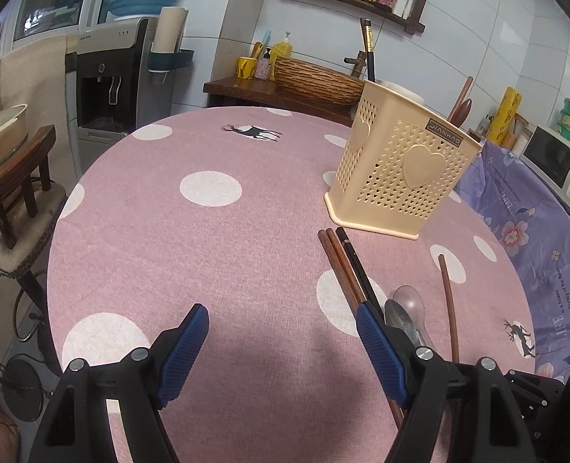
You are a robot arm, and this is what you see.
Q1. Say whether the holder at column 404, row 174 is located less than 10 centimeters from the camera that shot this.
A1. No

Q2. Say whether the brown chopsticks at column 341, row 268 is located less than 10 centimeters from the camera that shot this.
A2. No

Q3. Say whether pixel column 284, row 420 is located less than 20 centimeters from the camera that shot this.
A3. Yes

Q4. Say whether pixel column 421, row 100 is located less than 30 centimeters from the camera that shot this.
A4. No

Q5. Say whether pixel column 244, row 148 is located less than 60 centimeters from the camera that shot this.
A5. Yes

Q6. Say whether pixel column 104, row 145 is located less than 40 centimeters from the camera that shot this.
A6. No

